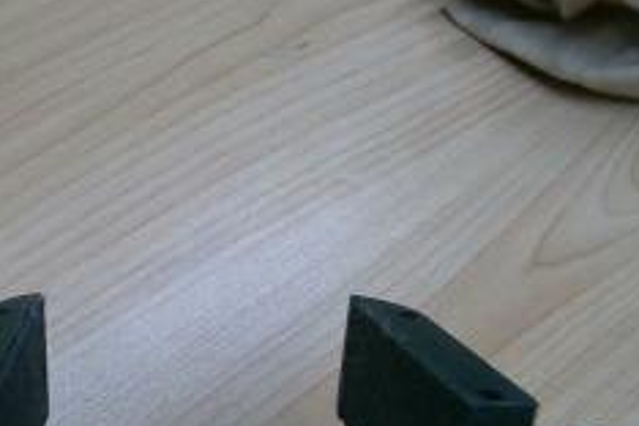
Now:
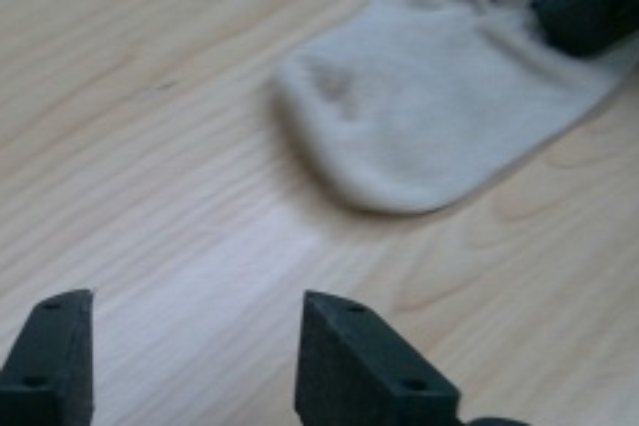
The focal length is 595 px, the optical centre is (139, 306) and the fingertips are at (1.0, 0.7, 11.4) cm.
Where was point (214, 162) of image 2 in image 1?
[352, 117]
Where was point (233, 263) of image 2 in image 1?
[372, 209]
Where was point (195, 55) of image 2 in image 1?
[330, 19]
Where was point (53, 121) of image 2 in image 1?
[193, 69]
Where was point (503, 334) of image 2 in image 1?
out of view
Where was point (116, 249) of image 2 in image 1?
[257, 189]
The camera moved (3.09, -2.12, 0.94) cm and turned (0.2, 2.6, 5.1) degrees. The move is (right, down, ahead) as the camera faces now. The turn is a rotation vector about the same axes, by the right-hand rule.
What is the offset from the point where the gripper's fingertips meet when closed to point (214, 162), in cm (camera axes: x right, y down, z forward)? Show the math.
Match in image 1: (352, 117)
Lens distortion: small
Corrected for the turn = (352, 117) rotated by (-0.2, -2.6, -5.1) degrees = (305, 105)
Disparity in x = 305 - 214 = 91 px
Pixels from centre = 305 - 139 = 166 px
Depth = (focal length × move right - pixels from centre × move ahead) / disparity = (595 × 3.09 - 166 × 0.94) / 91 = (1838.55 - 156.04) / 91 = 1682.51 / 91 = 18.5 cm
Right of the camera = (x - centre x) × depth / focal length = (214 - 139) × 18.5 / 595 = 2.3 cm
Down from the camera = (y - centre y) × depth / focal length = (162 - 306) × 18.5 / 595 = -4.5 cm
Offset = (right, down, depth) - fingertips = (2.3, -4.5, 18.5) - (1.0, 0.7, 11.4) = (1.3, -5.2, 7.1) cm
Between the fingers? no
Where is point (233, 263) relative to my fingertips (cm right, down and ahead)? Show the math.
Match in image 1: (372, 209)
Lens distortion: small
Corrected for the turn = (372, 209) rotated by (-0.2, -2.6, -5.1) degrees = (332, 194)
Disparity in x = 332 - 233 = 99 px
Pixels from centre = 332 - 139 = 193 px
Depth = (focal length × move right - pixels from centre × move ahead) / disparity = (595 × 3.09 - 193 × 0.94) / 99 = (1838.55 - 181.42) / 99 = 1657.13 / 99 = 16.7 cm
Right of the camera = (x - centre x) × depth / focal length = (233 - 139) × 16.7 / 595 = 2.6 cm
Down from the camera = (y - centre y) × depth / focal length = (263 - 306) × 16.7 / 595 = -1.2 cm
Offset = (right, down, depth) - fingertips = (2.6, -1.2, 16.7) - (1.0, 0.7, 11.4) = (1.6, -1.9, 5.3) cm
Between the fingers? no
